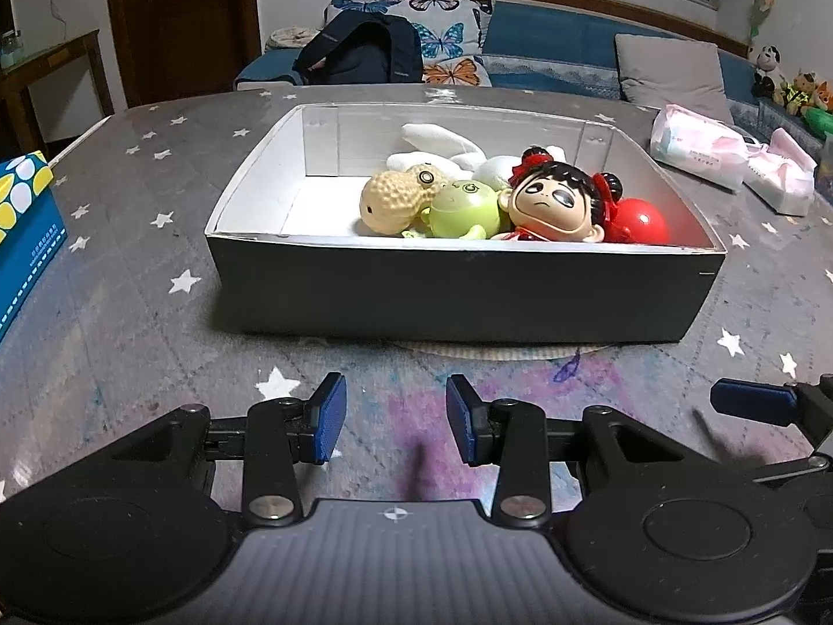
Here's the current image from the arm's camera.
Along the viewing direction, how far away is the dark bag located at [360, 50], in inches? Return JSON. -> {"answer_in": 47.5}
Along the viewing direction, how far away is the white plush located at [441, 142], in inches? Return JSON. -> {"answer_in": 13.0}
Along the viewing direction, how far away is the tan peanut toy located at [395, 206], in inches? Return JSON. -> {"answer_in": 10.9}
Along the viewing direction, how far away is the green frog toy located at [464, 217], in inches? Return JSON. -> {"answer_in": 10.1}
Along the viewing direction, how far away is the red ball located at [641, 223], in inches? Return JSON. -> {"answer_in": 9.1}
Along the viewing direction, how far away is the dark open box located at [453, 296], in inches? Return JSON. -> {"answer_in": 8.4}
